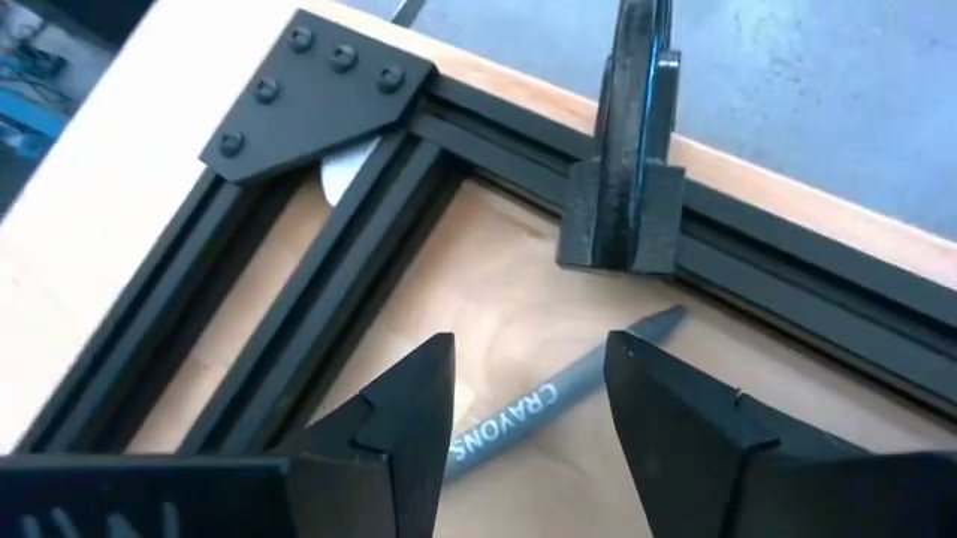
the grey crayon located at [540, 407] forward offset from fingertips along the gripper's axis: 1 cm
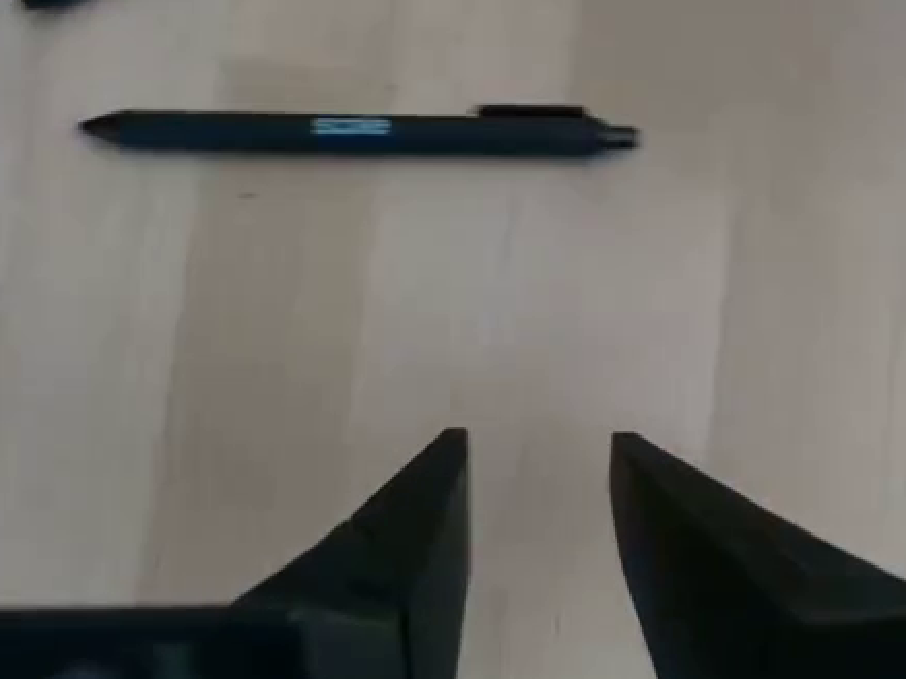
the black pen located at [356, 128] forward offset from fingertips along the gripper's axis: 9 cm
